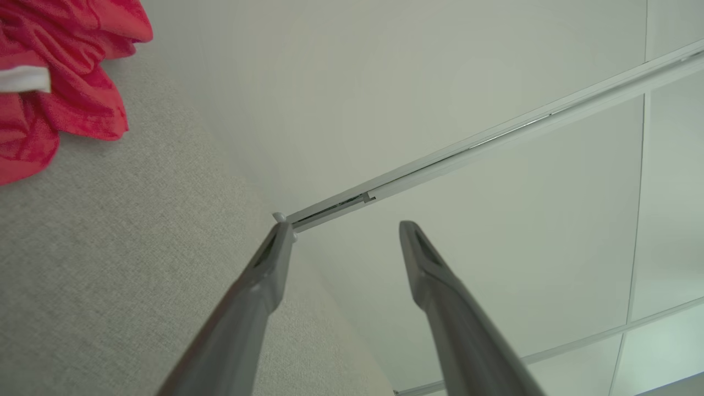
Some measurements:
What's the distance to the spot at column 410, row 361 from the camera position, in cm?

111.1 cm

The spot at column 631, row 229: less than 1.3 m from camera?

yes

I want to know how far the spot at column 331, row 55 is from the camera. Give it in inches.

23.1 in

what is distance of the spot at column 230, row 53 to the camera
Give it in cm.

57.1 cm

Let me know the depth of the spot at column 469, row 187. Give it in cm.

76.5 cm

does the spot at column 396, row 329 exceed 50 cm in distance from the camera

yes

